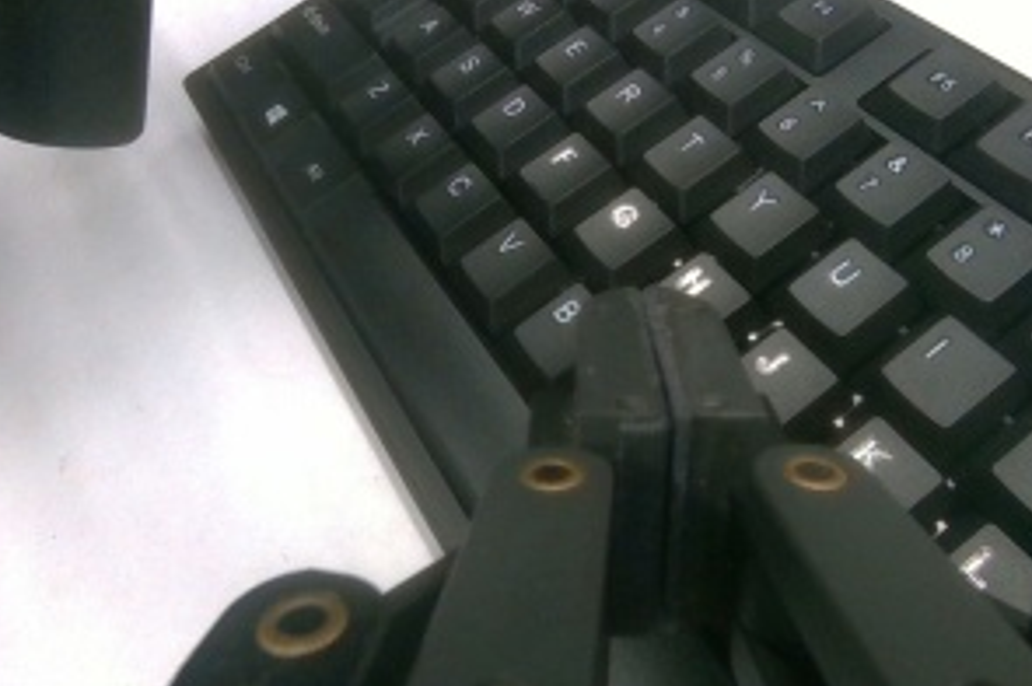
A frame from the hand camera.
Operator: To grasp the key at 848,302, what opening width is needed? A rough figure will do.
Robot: Approx. 17 mm
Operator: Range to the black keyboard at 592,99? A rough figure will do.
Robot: Approx. 156 mm
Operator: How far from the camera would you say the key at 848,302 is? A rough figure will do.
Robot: Approx. 117 mm
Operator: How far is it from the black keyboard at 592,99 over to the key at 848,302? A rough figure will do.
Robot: Approx. 69 mm
